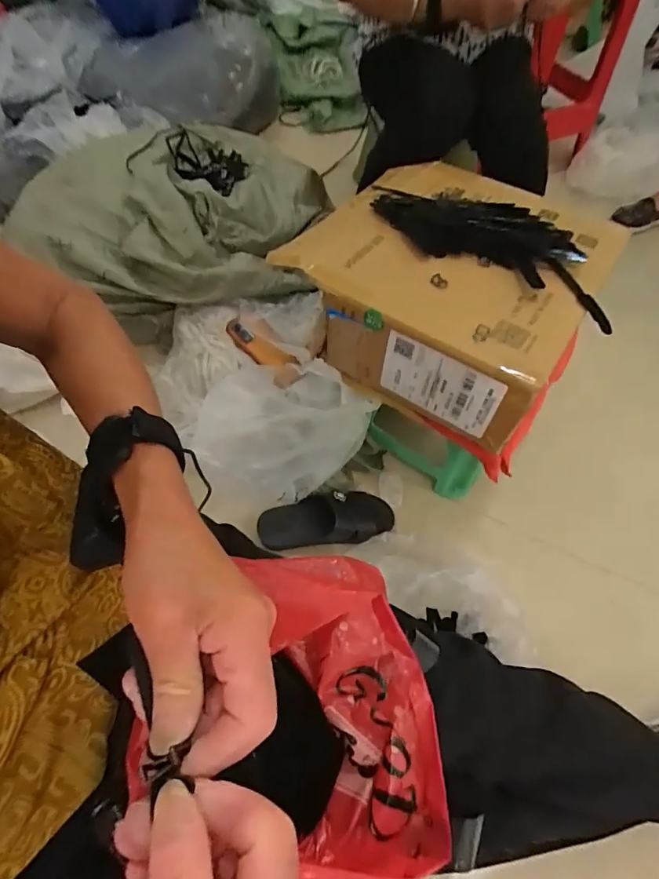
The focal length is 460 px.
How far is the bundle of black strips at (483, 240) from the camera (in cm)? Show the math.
Edge pixels: (371, 207), (602, 309)
Real span ≈ 33.7 cm
Apparent span = √((602 - 371)² + (309 - 207)²) = 253 px
Distance from the camera = focal length × real span / apparent span = 460 × 33.7 / 253 = 61.3 cm
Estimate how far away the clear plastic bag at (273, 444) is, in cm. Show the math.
Edge pixels: (216, 496), (370, 402)
Real span ≈ 30.5 cm
Apparent span = √((370 - 216)² + (496 - 402)²) = 180 px
Distance from the camera = focal length × real span / apparent span = 460 × 30.5 / 180 = 77.9 cm
